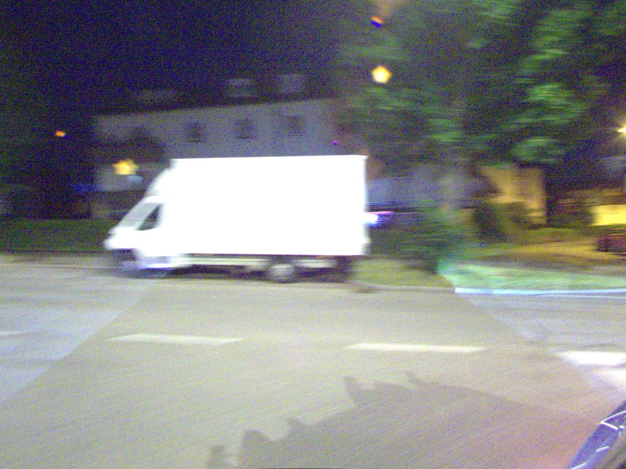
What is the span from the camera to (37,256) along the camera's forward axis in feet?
44.5

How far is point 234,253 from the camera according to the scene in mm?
10075

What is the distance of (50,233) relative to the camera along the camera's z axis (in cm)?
1576

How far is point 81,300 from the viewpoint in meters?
6.93

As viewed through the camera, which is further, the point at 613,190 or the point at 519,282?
the point at 613,190

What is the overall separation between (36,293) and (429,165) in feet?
65.0

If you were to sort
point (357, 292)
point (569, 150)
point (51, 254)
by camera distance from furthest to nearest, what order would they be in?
1. point (51, 254)
2. point (569, 150)
3. point (357, 292)

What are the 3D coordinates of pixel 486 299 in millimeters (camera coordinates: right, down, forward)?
(3495, 1255, 7962)

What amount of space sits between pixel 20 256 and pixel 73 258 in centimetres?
196

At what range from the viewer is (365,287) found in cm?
909

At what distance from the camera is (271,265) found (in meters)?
9.62

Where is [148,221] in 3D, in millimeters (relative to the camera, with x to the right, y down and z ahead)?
(-4251, -329, 9893)

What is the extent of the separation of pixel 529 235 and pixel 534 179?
1672 centimetres

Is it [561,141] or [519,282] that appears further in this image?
[561,141]

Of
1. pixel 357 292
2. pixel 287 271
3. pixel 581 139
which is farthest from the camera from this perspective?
pixel 581 139

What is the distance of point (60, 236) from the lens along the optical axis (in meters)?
15.9

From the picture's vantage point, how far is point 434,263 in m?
10.3

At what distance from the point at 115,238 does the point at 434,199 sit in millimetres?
8507

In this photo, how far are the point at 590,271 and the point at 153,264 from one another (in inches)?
476

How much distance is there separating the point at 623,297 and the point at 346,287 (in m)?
5.79

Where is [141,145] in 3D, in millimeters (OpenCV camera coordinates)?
(-10238, -5142, 22845)

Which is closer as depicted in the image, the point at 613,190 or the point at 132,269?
the point at 132,269

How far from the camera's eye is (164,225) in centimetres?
985
